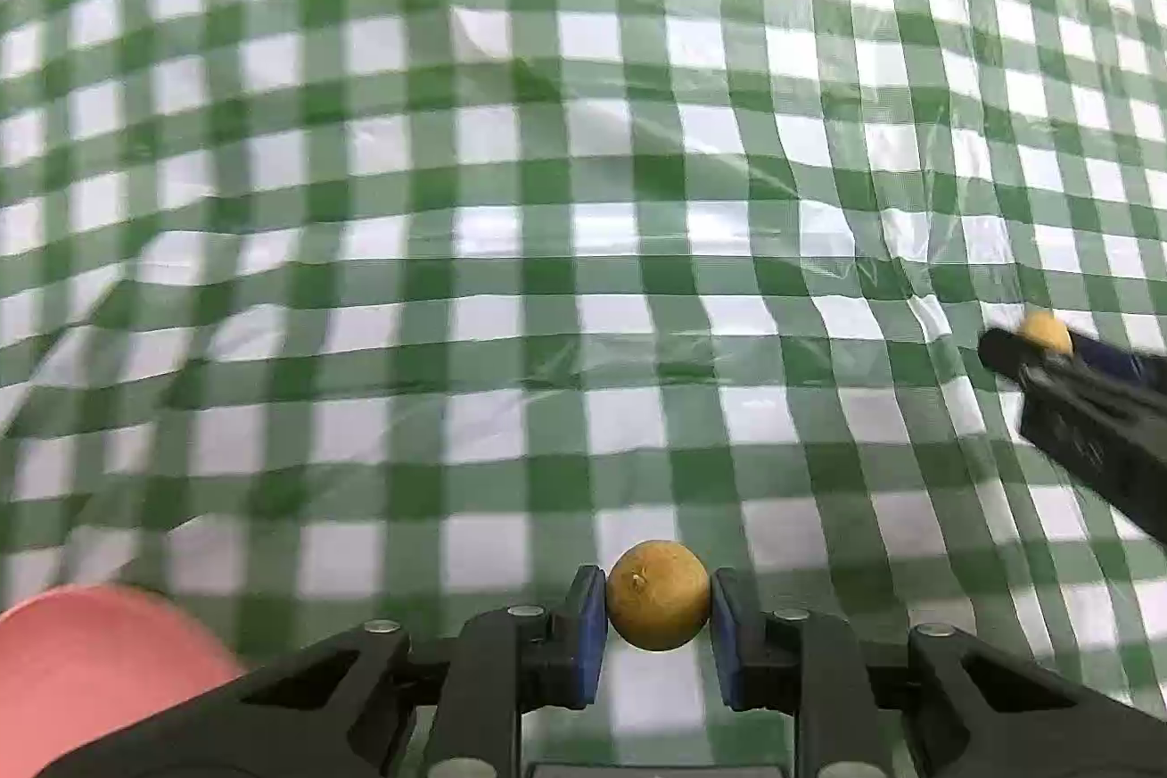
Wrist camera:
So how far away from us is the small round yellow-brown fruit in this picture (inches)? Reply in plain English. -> About 4.9 inches.
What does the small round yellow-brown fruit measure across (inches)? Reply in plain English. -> Something like 0.8 inches.
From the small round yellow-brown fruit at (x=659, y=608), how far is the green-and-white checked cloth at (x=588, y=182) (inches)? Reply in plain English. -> 10.7 inches or so.
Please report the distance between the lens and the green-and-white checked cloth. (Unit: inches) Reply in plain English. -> Roughly 13.3 inches.
